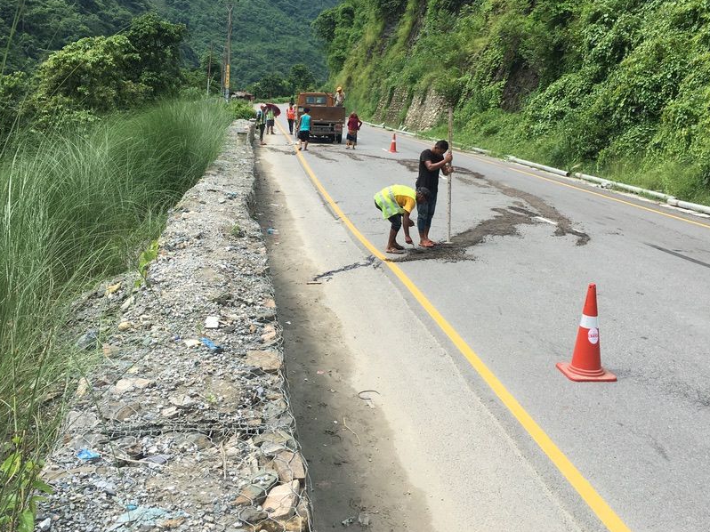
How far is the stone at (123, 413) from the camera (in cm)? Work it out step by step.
Endpoints: (104, 412), (134, 413)
Actual span ≈ 16.5 cm
Span in the image = sqrt((134 - 104)^2 + (413 - 412)^2) = 30 px
Focal length ≈ 680 px
Distance from the camera = focal length * actual span / span in the image = 680 * 16.5 / 30 = 374.0 cm
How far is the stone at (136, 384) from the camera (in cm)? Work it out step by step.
Endpoints: (114, 389), (154, 381)
Actual span ≈ 24.5 cm
Span in the image = sqrt((154 - 114)^2 + (389 - 381)^2) = 41 px
Distance from the camera = focal length * actual span / span in the image = 680 * 24.5 / 41 = 406.3 cm
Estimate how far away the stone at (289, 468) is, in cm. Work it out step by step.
Endpoints: (272, 466), (304, 466)
Actual span ≈ 16.0 cm
Span in the image = 304 - 272 = 32 px
Distance from the camera = focal length * actual span / span in the image = 680 * 16.0 / 32 = 340.0 cm
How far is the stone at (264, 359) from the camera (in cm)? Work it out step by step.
Endpoints: (246, 360), (282, 360)
Actual span ≈ 25.2 cm
Span in the image = 282 - 246 = 36 px
Distance from the camera = focal length * actual span / span in the image = 680 * 25.2 / 36 = 476.0 cm
